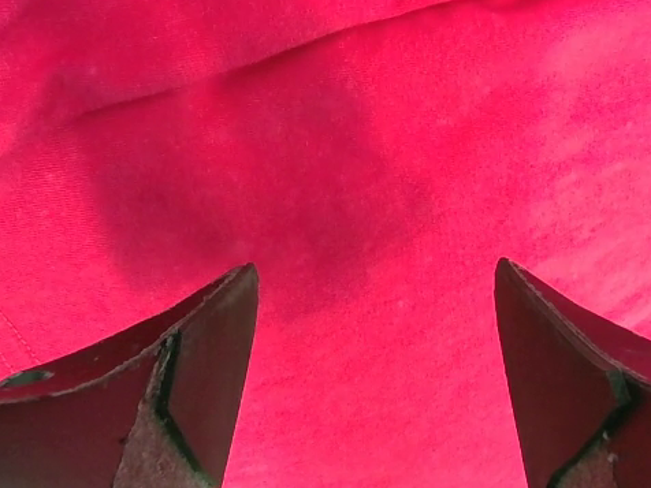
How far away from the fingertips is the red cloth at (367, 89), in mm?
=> 51 millimeters in a straight line.
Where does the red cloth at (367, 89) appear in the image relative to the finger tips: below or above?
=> In the image, the red cloth at (367, 89) is above the finger tips.
